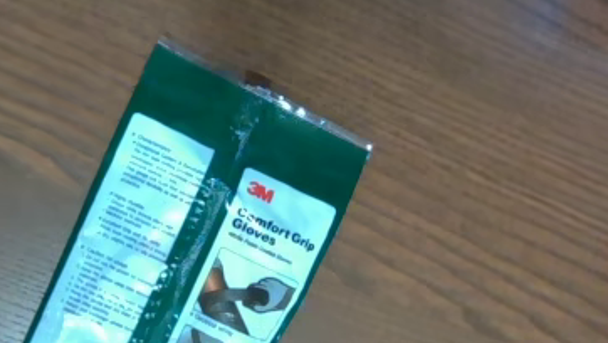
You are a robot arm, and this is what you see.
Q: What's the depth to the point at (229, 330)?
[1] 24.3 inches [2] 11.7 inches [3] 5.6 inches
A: [2]
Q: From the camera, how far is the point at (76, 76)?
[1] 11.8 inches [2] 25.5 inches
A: [1]
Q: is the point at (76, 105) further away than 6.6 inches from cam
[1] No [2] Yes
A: [2]
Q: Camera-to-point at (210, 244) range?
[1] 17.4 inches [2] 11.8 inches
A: [2]
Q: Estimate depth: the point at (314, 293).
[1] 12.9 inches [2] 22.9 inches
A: [1]
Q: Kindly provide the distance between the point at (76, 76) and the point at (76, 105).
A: 0.6 inches
